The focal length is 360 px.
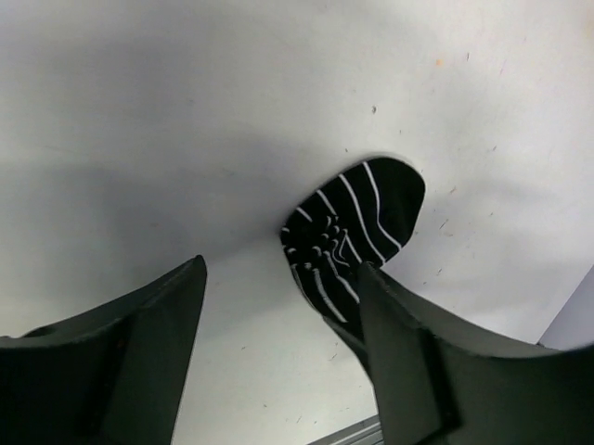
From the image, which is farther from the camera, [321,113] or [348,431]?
[348,431]

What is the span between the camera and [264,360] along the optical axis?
22.4 centimetres

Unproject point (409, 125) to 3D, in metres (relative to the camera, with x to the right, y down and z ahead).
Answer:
(0.060, -0.052, 0.191)

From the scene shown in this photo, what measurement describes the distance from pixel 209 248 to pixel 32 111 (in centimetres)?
8.1

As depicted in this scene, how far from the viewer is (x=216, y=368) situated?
0.203m

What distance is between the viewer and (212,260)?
0.164 metres

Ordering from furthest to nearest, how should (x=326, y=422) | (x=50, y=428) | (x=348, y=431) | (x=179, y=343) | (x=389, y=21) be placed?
(x=348, y=431) > (x=326, y=422) > (x=389, y=21) > (x=179, y=343) > (x=50, y=428)

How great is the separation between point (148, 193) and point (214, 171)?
26mm

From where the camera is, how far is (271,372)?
23.4 cm

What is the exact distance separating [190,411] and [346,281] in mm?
119

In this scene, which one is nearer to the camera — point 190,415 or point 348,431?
point 190,415

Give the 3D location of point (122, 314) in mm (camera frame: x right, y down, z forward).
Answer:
(-42, 22, 87)

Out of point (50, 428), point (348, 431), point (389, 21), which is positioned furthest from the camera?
point (348, 431)

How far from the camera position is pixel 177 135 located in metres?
0.129

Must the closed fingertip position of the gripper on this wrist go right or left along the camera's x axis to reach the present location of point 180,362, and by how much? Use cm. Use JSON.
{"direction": "left", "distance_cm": 3.2}

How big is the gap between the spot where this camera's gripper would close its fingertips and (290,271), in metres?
0.047

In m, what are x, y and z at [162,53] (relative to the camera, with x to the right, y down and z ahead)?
(-0.042, -0.055, 0.114)

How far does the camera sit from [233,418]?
9.31 inches

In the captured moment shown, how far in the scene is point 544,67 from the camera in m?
0.231

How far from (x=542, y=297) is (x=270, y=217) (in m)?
0.497

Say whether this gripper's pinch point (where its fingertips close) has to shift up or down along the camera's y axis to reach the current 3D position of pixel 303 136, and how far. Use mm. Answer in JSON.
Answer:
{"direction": "up", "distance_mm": 56}

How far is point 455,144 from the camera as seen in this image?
220 mm

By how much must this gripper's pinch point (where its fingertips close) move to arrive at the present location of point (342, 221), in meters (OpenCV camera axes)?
(0.030, -0.020, 0.036)

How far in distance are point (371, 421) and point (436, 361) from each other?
35.9 centimetres

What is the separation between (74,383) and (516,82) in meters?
0.265

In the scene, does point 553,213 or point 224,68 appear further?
point 553,213

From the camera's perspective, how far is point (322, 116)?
0.518 feet
